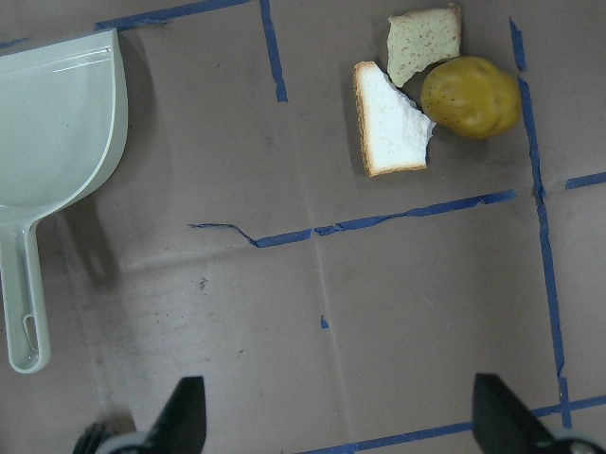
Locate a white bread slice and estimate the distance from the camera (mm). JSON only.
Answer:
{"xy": [391, 121], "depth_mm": 424}

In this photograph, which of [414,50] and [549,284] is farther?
[549,284]

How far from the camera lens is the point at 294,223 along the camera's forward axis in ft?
1.477

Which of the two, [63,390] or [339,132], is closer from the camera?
[339,132]

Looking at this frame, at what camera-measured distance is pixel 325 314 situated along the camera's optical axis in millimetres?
461

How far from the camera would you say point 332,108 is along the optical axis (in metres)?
0.438

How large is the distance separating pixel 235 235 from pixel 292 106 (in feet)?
0.465

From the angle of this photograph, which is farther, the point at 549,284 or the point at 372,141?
the point at 549,284

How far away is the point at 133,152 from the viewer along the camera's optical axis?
443 mm

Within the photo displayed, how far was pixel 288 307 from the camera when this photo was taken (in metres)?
0.460

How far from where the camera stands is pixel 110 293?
45.8cm

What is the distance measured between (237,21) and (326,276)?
268 mm

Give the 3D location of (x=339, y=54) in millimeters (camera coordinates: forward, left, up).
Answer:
(432, -34, 170)

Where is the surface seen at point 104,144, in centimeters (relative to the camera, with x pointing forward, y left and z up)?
(43.9, 20.0, 8.3)

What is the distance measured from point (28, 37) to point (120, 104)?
11.7 cm

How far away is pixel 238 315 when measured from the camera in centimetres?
46.1

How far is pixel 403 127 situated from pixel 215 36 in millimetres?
204

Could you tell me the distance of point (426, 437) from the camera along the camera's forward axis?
47.5 cm
